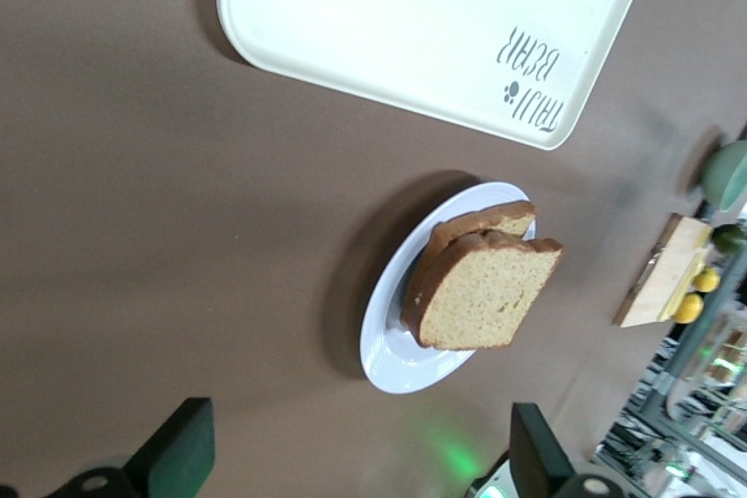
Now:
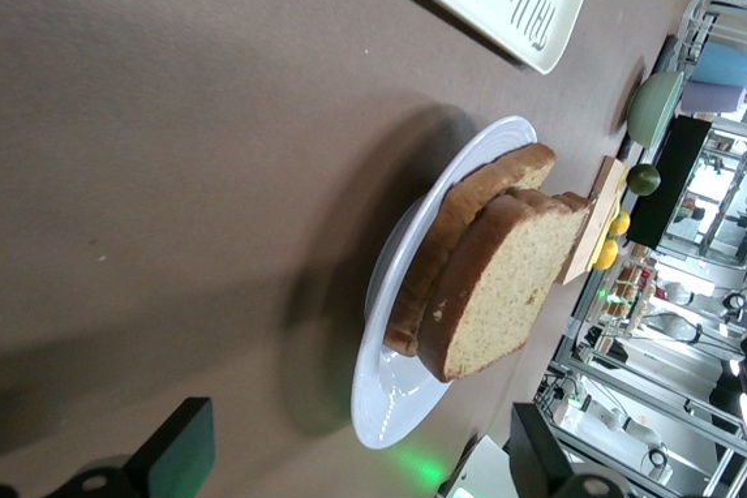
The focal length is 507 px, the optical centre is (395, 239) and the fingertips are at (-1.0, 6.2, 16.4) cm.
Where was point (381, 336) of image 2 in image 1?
[385, 307]
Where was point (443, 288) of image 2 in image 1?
[422, 284]
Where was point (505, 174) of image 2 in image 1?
[483, 219]
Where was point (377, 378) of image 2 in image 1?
[385, 340]
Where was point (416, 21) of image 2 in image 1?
[421, 125]
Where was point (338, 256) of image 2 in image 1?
[366, 256]
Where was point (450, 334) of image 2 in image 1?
[422, 313]
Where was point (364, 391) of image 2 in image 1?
[370, 343]
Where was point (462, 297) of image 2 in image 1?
[430, 291]
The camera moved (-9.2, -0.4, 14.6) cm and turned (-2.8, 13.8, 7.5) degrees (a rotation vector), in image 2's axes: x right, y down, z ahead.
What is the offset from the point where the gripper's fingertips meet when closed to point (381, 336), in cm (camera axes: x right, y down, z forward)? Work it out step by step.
Match in image 1: (385, 307)
Lens distortion: small
With the camera's turn undone = (385, 307) rotated by (2.8, -13.8, -7.5) degrees = (268, 293)
Shift in x = 268 - 381 = -113 px
Pixels from centre = 268 - 395 = -127 px
Depth = (focal length * move right - pixels from centre * move ahead) / shift = (507 * (-9.2) - (-127) * 14.6) / (-113) = (-4664.4 - (-1854.2)) / (-113) = -2810.2 / (-113) = 24.9 cm
Right of the camera = (x - centre x) * depth / focal length = (381 - 395) * 24.9 / 507 = -0.7 cm
Down from the camera = (y - centre y) * depth / focal length = (336 - 239) * 24.9 / 507 = 4.8 cm
From the fingertips = (right, down, depth) - fingertips = (-0.7, 4.8, 24.9) - (-1.0, 6.2, 16.4) = (0.3, -1.4, 8.5) cm
Is that point where the fingertips would close? no
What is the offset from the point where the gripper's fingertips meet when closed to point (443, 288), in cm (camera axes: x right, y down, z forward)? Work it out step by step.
Match in image 1: (422, 284)
Lens distortion: small
With the camera's turn undone = (422, 284) rotated by (2.8, -13.8, -7.5) degrees = (303, 264)
Shift in x = 303 - 443 = -140 px
Pixels from centre = 303 - 395 = -92 px
Depth = (focal length * move right - pixels from centre * move ahead) / shift = (507 * (-9.2) - (-92) * 14.6) / (-140) = (-4664.4 - (-1343.2)) / (-140) = -3321.2 / (-140) = 23.7 cm
Right of the camera = (x - centre x) * depth / focal length = (443 - 395) * 23.7 / 507 = 2.2 cm
Down from the camera = (y - centre y) * depth / focal length = (288 - 239) * 23.7 / 507 = 2.3 cm
From the fingertips = (right, down, depth) - fingertips = (2.2, 2.3, 23.7) - (-1.0, 6.2, 16.4) = (3.2, -3.9, 7.3) cm
Is that point where the fingertips would close? no
